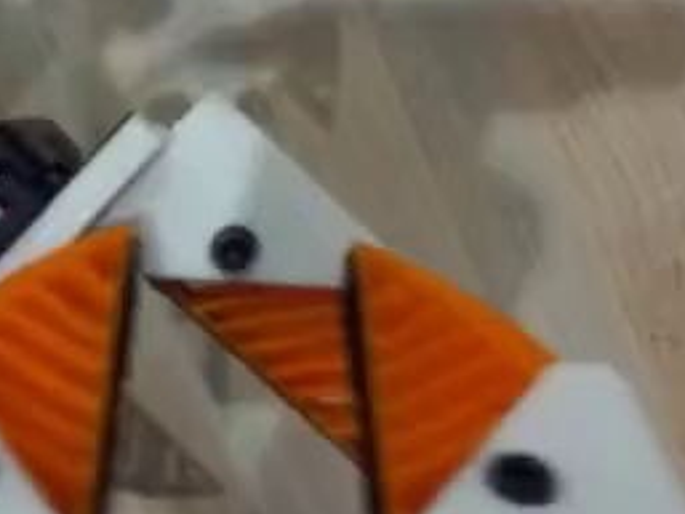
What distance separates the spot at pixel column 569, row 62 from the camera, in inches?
14.3 inches
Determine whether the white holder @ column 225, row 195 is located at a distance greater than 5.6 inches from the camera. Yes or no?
yes
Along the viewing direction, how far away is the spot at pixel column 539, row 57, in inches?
14.3 inches
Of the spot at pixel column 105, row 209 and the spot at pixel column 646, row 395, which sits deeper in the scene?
the spot at pixel column 646, row 395
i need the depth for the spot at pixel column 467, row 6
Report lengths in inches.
14.1 inches
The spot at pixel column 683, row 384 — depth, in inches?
15.4 inches
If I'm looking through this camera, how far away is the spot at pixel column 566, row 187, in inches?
14.7 inches
